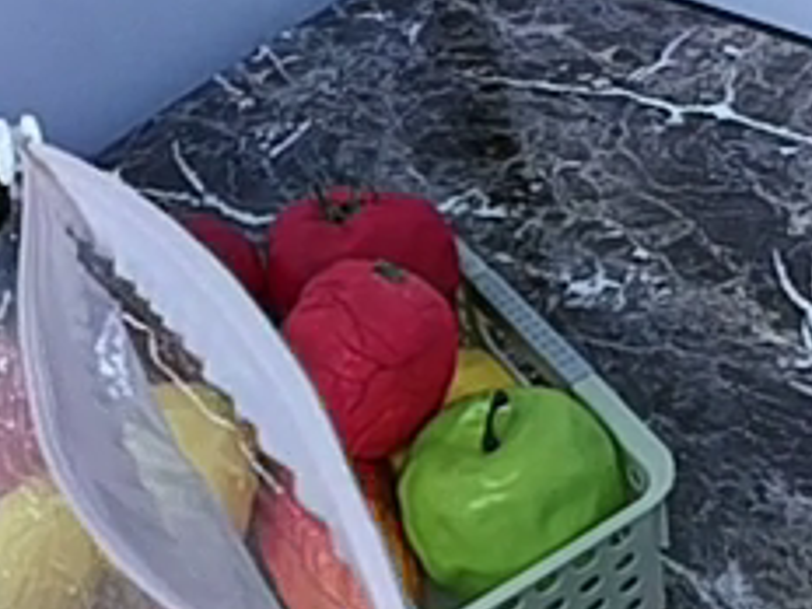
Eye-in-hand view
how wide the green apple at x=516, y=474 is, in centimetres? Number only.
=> 7.4
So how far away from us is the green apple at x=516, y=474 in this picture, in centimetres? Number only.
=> 38.7
